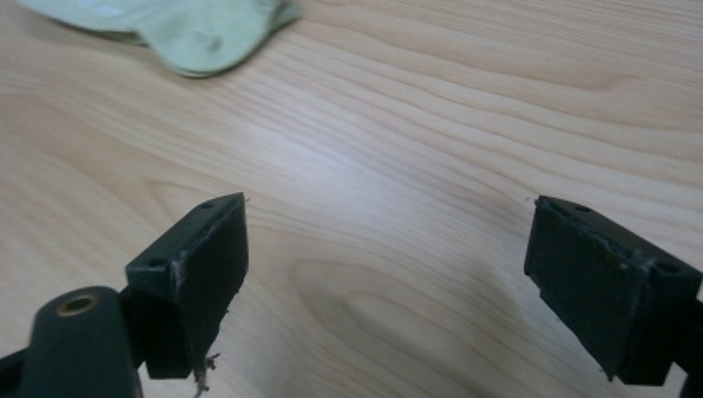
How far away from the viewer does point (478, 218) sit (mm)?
approximately 126 millimeters

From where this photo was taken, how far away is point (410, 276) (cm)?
approximately 12.0 centimeters

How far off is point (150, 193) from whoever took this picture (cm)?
approximately 15.0 centimeters

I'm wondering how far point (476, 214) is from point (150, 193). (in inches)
approximately 5.2 inches

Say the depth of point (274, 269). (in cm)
approximately 12.8 centimeters

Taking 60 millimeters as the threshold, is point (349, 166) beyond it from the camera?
yes

